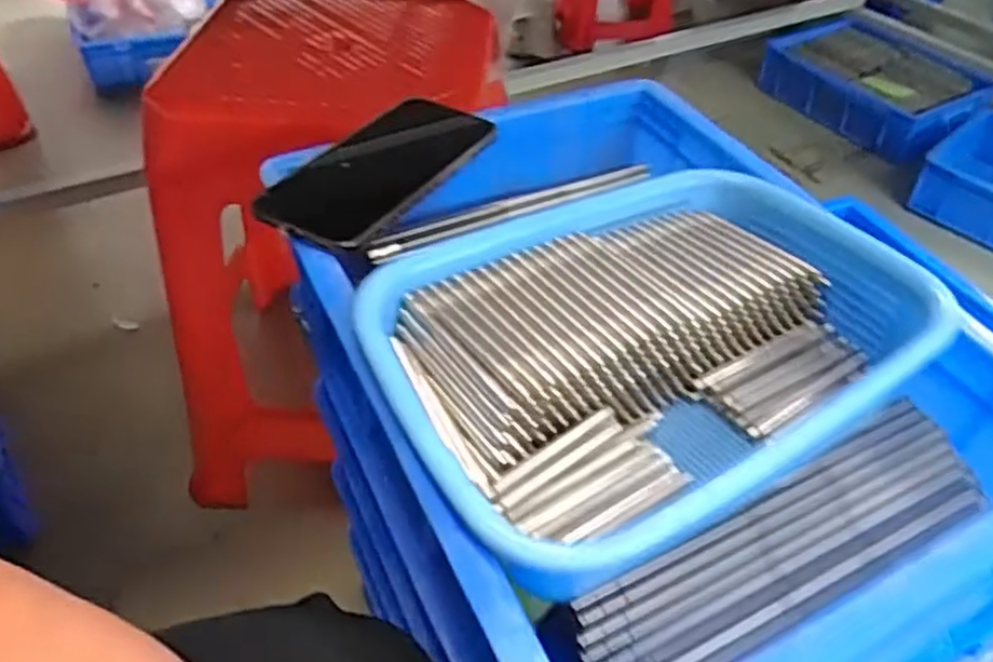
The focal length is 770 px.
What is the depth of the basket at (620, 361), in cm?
42.2
